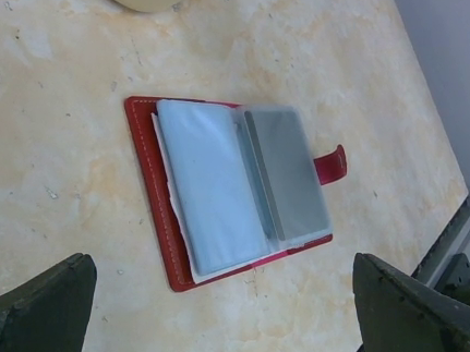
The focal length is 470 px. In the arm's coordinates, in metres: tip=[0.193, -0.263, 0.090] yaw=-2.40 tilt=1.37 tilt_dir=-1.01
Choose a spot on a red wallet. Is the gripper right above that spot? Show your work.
Red wallet: at (330, 165)
Spot straight below the gripper: (92, 305)
Error right in the picture ≈ 0.168 m
Error up in the picture ≈ 0.127 m
Picture right, in the arm's axes = (cos(yaw), sin(yaw)) = (cos(-2.40), sin(-2.40)) = (-0.737, -0.675)
Picture up, in the arm's axes = (-sin(yaw), cos(yaw)) = (0.675, -0.737)
Move = error right × picture right + error up × picture up = 0.168 × (-0.737, -0.675) + 0.127 × (0.675, -0.737) = (-0.038, -0.207) m
Goal = tip + move = (0.193, -0.263) + (-0.038, -0.207) = (0.155, -0.470) m
Length of the move = √((-0.038)² + (-0.207)²) = 0.210 m
Lined up (within 0.02 m)? 0.210 ≥ 0.02, so no
